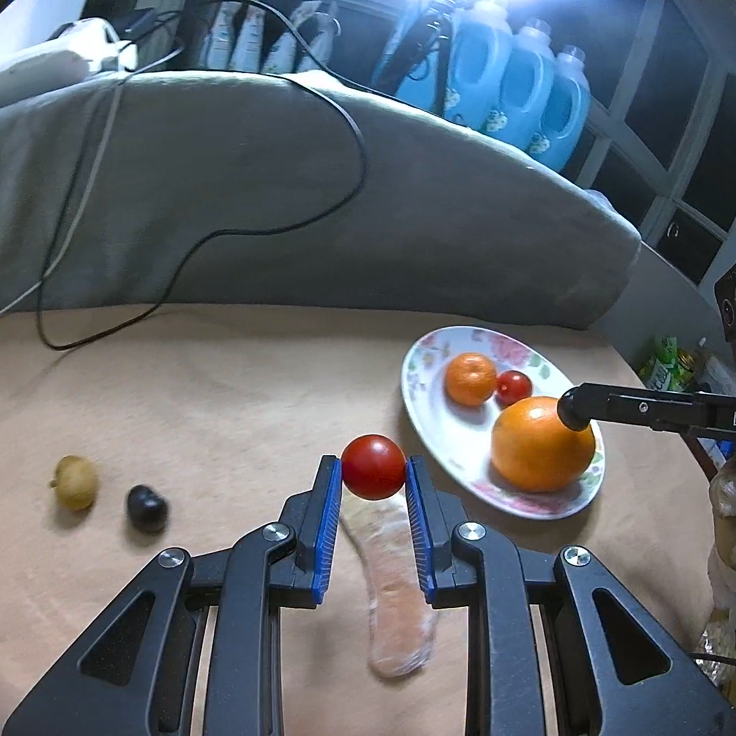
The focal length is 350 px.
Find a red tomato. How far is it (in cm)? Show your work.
Position in the image: (372, 458)
Opposite edges: (373, 434), (373, 500)
Size in the image = 500 − 434 = 66 px
Physical size ≈ 2.5 cm
Distance = focal length × physical size / size in the image = 350 × 2.5 / 66 = 13.3 cm
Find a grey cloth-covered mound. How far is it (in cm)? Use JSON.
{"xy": [457, 223], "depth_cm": 28.5}
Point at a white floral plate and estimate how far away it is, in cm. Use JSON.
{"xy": [451, 430], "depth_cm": 24.4}
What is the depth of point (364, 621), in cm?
14.1
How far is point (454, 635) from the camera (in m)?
0.142
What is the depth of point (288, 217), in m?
0.240
